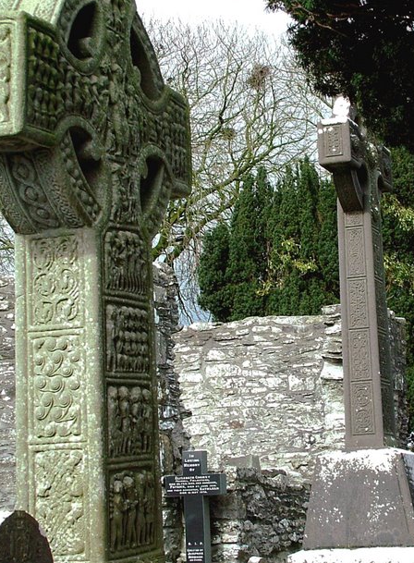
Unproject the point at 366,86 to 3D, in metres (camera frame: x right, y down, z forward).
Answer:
(1.37, -1.68, 9.33)

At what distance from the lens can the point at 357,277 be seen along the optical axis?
21.8 feet

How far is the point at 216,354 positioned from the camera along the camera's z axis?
18116 mm

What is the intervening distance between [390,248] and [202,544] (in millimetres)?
11364

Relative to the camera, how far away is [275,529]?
13.6 meters

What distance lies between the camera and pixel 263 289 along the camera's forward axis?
75.4 ft

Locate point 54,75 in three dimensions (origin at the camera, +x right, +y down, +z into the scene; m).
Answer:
(-0.60, -0.80, 4.26)

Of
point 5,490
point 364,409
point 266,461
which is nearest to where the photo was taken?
point 364,409

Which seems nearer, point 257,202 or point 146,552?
point 146,552

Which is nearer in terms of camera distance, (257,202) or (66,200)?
(66,200)

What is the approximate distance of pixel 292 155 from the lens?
2541 cm

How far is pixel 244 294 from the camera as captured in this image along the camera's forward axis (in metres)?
23.1

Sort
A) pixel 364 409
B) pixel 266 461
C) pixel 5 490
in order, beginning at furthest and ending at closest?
pixel 266 461, pixel 5 490, pixel 364 409

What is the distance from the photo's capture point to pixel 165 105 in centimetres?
522

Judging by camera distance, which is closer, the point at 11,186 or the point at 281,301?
the point at 11,186

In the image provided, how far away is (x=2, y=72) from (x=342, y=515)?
3002 mm

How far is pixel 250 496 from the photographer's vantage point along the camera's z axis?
43.3 ft

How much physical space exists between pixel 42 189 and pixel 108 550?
143 cm

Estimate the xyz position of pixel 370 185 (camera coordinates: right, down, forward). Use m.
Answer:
(1.01, -0.60, 6.74)

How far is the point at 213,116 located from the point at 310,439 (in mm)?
10133

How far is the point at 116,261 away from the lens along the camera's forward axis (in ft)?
14.9

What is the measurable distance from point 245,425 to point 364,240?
36.9 feet

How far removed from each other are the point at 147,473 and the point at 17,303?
0.89m
